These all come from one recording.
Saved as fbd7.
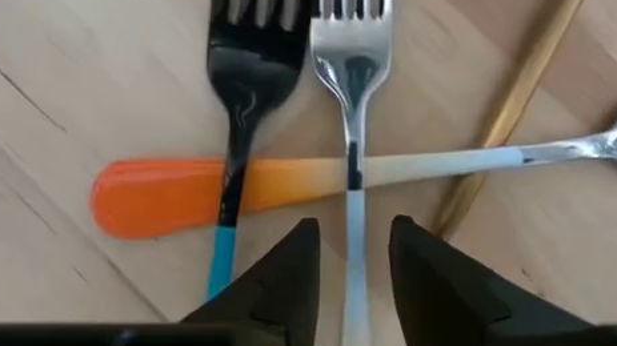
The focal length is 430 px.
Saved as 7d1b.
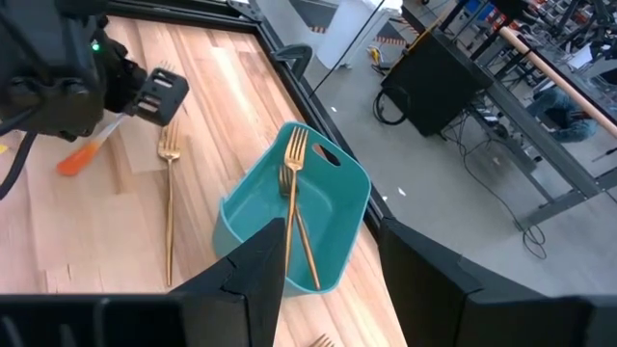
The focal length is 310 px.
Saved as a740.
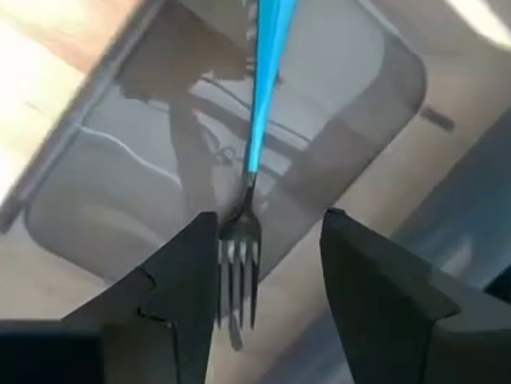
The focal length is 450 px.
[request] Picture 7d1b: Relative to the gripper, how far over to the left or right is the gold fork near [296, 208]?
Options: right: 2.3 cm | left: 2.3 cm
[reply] left: 2.3 cm
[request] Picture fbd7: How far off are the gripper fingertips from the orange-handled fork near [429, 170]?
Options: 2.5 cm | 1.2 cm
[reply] 2.5 cm
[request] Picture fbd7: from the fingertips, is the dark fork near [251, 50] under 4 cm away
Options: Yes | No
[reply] No
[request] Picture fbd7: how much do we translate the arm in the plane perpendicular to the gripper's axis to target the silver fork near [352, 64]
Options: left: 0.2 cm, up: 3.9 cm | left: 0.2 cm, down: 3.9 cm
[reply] left: 0.2 cm, up: 3.9 cm
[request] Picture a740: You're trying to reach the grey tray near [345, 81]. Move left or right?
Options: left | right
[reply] right
